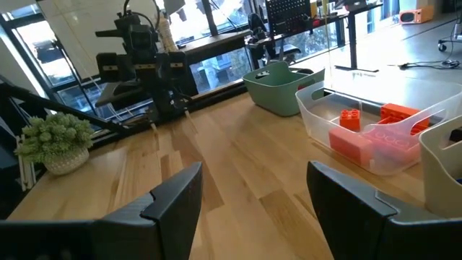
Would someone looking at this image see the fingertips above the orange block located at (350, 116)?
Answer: No.
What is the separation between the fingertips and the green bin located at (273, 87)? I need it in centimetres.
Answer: Around 40.6 cm.
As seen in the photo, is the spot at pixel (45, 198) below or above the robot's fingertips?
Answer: Below.
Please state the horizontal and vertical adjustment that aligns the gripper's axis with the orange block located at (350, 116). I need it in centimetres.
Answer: Right by 19.0 cm / down by 6.5 cm.
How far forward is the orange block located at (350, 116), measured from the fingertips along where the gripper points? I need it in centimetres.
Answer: Around 29.7 cm.
